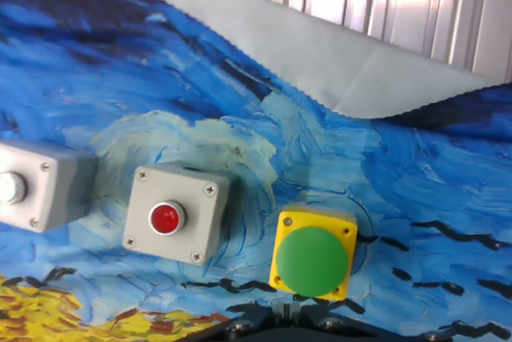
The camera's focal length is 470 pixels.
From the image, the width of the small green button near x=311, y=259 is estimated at 5.7 centimeters.
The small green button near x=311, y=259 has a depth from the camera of 38.6 centimeters.
